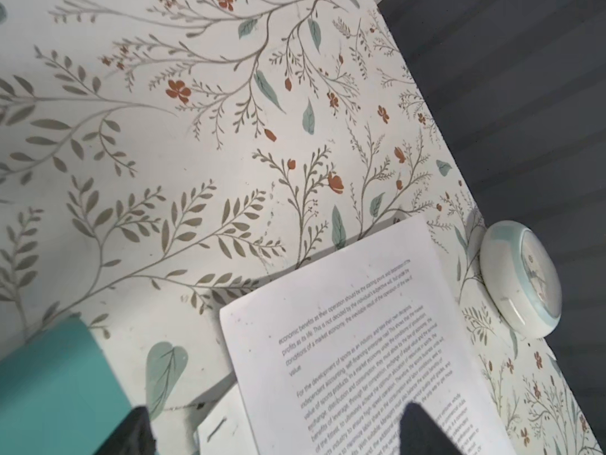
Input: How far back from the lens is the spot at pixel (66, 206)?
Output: around 6.1 inches
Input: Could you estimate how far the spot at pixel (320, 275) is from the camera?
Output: around 9.6 inches
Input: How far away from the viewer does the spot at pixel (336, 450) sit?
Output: around 8.5 inches
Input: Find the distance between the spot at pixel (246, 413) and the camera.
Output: around 7.3 inches
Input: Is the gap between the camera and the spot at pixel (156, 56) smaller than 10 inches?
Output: yes
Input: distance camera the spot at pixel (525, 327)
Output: around 15.0 inches
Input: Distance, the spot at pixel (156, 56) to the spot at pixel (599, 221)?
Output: around 19.1 inches
